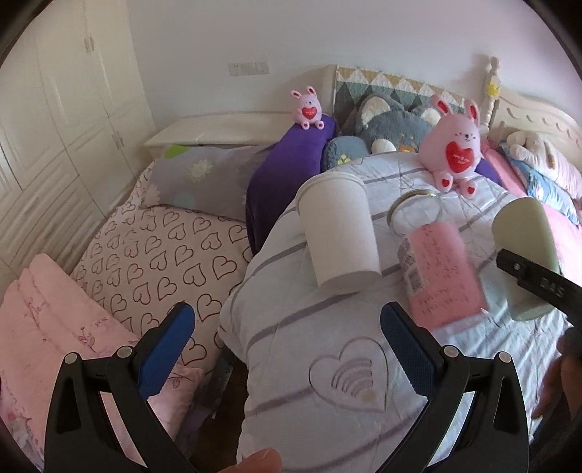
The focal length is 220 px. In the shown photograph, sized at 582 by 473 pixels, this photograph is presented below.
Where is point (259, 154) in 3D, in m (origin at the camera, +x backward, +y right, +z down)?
(-0.865, -0.110, -0.349)

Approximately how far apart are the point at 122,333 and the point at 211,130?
110.3cm

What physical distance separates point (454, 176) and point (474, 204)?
0.194 ft

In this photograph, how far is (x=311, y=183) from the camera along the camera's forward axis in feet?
0.641

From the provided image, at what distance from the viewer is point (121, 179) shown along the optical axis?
1.345 m

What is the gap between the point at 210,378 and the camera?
1.761ft

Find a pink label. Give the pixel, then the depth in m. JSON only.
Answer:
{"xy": [433, 262], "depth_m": 0.147}

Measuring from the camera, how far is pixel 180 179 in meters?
0.910

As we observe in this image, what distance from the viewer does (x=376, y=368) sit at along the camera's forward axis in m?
0.147

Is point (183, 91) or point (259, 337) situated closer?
point (259, 337)

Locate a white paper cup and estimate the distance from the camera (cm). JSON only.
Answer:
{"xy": [338, 233], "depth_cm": 17.0}

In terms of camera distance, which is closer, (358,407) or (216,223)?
(358,407)

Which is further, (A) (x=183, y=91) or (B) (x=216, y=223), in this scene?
(A) (x=183, y=91)

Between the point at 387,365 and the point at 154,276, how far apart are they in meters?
0.816

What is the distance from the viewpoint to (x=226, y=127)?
111.4cm

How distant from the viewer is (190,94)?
3.973 ft

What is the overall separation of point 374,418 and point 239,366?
77.2cm

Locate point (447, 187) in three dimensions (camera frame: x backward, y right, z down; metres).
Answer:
(-0.282, 0.257, -0.083)

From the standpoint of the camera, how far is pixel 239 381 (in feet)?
2.372
